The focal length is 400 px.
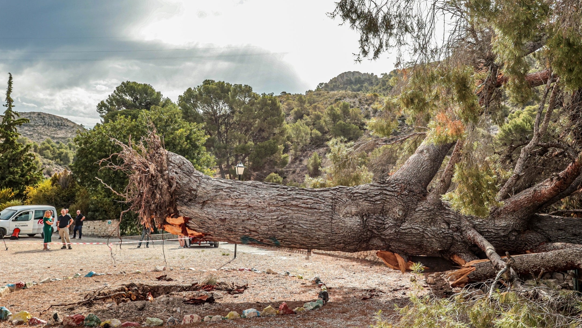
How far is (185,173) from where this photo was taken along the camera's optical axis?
5276mm

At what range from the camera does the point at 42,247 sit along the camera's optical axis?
41.0ft

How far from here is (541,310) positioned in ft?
10.7

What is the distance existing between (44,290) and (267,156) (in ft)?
77.9

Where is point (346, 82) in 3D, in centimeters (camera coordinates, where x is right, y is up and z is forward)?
(1085, 1592, 7798)

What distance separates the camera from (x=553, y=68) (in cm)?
309

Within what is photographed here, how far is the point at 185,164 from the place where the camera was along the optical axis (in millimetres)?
5370

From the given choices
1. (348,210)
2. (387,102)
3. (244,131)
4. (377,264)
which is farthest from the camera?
(244,131)

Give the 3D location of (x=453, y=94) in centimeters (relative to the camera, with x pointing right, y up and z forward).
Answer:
(178, 76, 436)

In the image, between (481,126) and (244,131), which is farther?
(244,131)

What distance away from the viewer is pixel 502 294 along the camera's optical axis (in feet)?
10.9

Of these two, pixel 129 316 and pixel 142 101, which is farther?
pixel 142 101

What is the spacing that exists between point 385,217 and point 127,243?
459 inches

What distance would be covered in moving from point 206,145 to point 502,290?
2716 centimetres

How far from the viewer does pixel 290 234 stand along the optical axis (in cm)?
535

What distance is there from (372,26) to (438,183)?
2.46 m

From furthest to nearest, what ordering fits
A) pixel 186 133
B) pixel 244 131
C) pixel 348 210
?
pixel 244 131, pixel 186 133, pixel 348 210

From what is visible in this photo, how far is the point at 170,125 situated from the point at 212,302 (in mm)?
16027

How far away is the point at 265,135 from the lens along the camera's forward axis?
3152 centimetres

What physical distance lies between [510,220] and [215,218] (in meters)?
4.21

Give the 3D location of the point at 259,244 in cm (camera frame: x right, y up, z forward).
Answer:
(-43, -110, 552)

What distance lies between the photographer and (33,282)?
6.62 m

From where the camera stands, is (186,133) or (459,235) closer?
(459,235)
